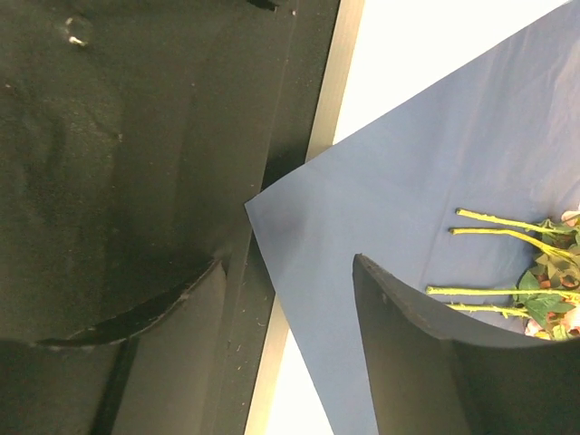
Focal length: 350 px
Which has the lower depth value, point (306, 79) or point (382, 175)?
Answer:
Point (306, 79)
Which has the lower depth value, point (353, 109) or point (553, 89)?
Answer:
Point (353, 109)
Which has the lower depth value, point (255, 125) or point (465, 25)?
Answer:
Point (255, 125)
